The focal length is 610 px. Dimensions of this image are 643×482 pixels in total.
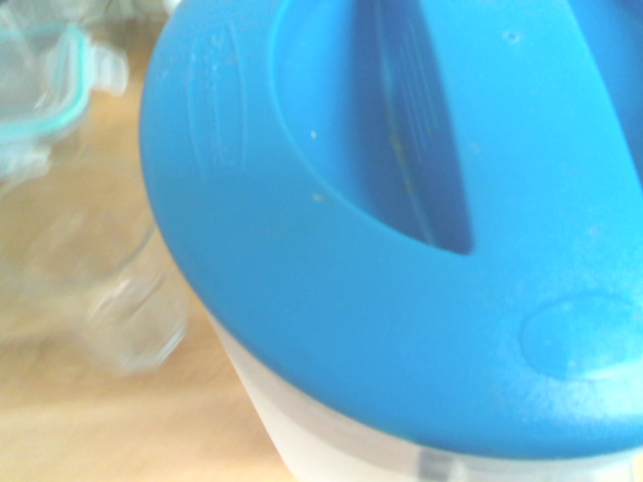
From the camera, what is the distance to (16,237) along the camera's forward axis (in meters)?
0.449

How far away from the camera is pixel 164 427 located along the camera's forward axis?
0.382 meters

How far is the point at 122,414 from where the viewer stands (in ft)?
1.264

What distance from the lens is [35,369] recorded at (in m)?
0.399

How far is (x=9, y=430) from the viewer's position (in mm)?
374

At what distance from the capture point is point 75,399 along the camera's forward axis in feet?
1.278

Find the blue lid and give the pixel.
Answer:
[332, 320]

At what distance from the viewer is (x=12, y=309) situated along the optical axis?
1.383 feet
